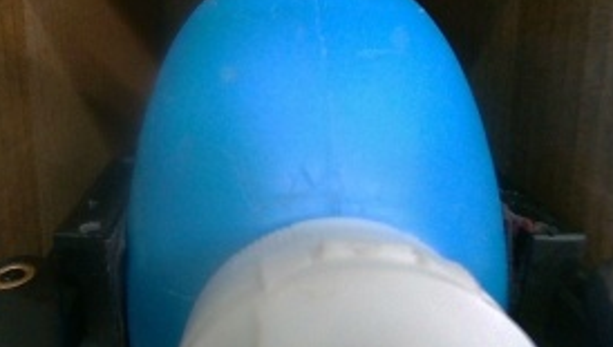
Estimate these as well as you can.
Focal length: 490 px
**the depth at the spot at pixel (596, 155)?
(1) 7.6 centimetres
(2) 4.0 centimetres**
(1) 7.6 centimetres

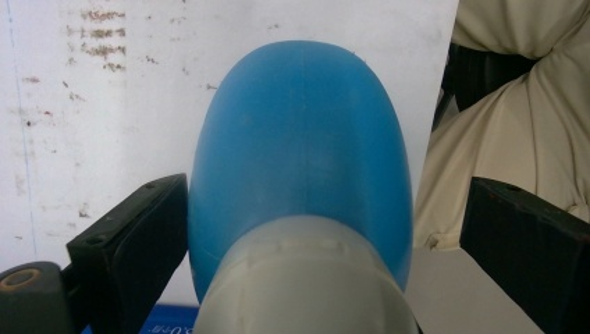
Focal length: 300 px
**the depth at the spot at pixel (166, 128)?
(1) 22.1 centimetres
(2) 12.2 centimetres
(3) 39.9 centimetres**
(1) 22.1 centimetres

